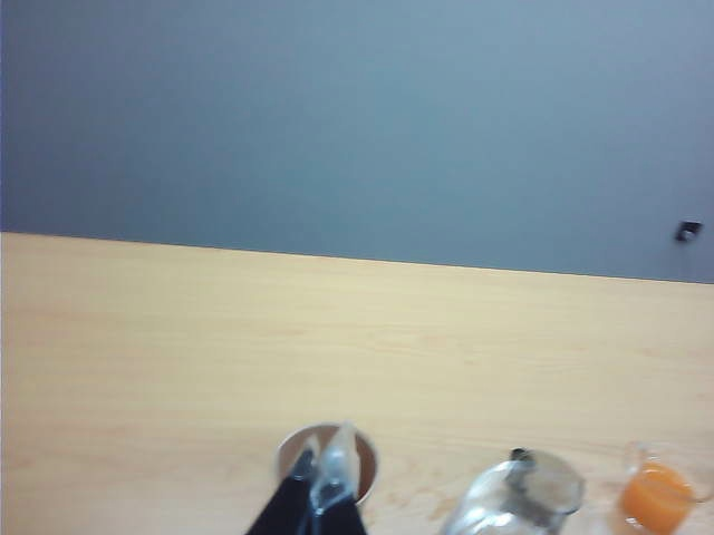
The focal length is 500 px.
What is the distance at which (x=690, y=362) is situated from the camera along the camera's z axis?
2.191 ft

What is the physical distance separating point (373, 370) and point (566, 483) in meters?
0.230

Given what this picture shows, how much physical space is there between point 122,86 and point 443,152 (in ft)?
3.511

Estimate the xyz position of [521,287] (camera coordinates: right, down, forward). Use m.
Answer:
(0.238, 0.028, 0.777)

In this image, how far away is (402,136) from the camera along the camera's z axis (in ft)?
5.758

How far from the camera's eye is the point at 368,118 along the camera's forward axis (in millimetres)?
1707

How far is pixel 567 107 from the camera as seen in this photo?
1751 mm

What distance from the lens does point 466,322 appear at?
68.0 centimetres

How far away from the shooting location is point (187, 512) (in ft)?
1.352

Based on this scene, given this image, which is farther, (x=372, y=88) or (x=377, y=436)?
(x=372, y=88)

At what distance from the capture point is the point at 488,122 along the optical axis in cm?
175.5

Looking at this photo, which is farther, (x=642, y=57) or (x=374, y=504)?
(x=642, y=57)

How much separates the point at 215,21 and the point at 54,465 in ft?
4.670

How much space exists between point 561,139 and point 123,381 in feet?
5.599

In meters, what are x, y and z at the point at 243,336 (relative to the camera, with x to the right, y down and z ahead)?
(-0.146, 0.080, 0.602)

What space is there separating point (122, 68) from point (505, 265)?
1.564 m

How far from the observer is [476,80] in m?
1.671

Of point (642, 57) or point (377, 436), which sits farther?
point (642, 57)

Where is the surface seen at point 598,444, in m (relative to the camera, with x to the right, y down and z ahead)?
(0.240, 0.182, 0.528)

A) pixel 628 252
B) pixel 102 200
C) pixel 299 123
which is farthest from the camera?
pixel 628 252

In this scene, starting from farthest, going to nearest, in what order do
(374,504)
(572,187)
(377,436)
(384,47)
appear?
(572,187), (384,47), (377,436), (374,504)

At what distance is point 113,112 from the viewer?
1630 mm

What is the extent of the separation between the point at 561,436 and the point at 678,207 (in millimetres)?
1880
